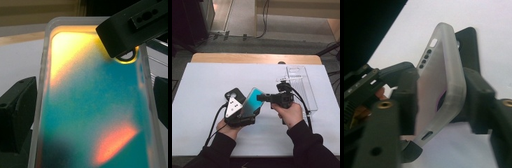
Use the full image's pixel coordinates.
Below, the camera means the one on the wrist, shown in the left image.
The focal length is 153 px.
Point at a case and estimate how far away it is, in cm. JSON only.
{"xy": [95, 105], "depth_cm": 8.5}
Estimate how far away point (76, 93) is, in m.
0.089
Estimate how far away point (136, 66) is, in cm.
9.0
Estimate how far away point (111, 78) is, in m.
0.091
